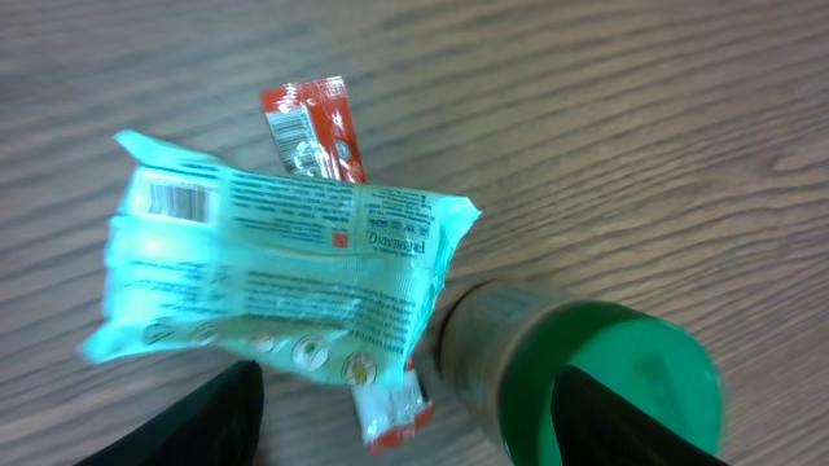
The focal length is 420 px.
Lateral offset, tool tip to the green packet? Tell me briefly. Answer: 46 mm left or so.
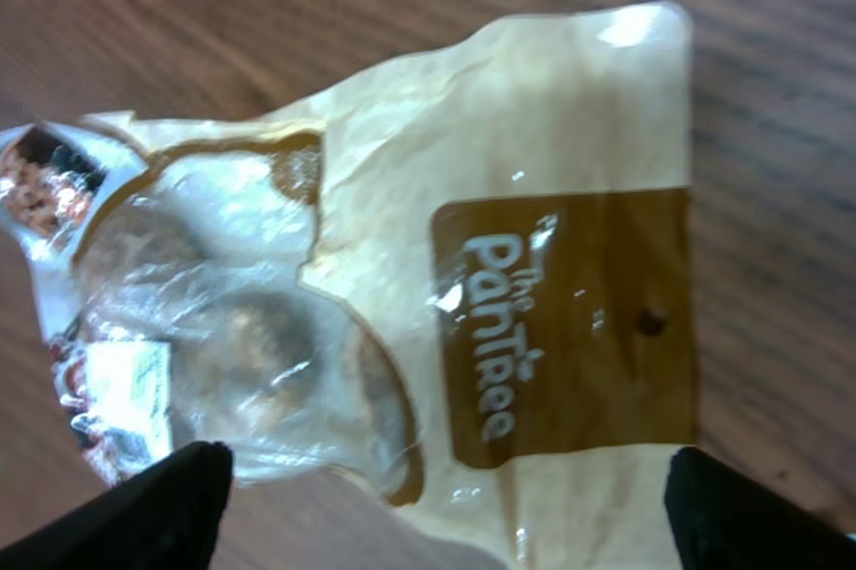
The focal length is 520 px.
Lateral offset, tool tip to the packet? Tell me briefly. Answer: 48 mm left or so.
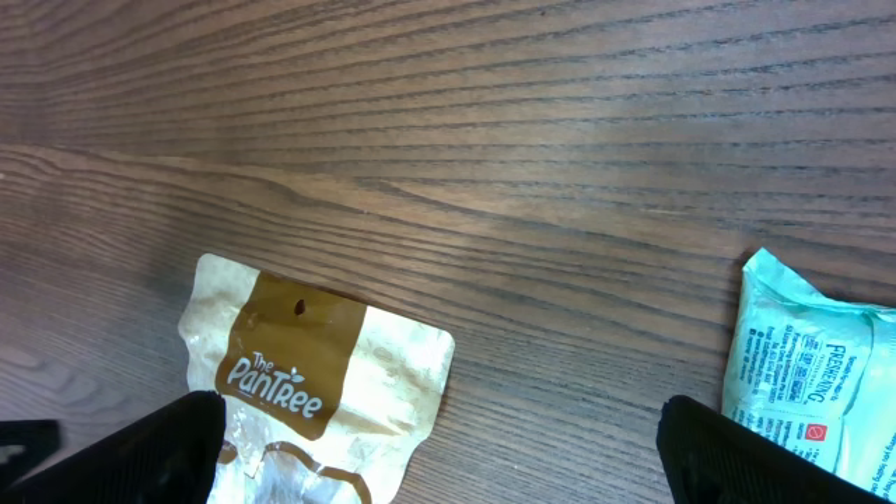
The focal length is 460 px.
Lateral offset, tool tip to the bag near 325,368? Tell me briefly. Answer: 56 mm left or so.
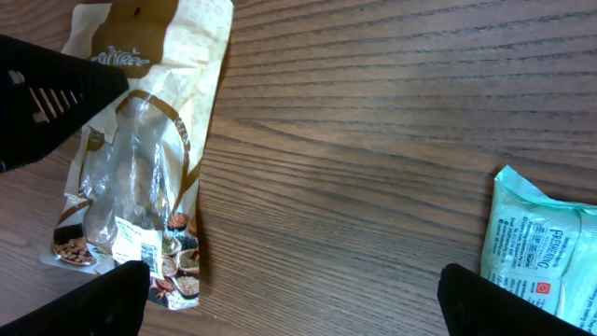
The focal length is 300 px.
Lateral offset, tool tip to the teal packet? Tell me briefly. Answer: 105 mm right or so.
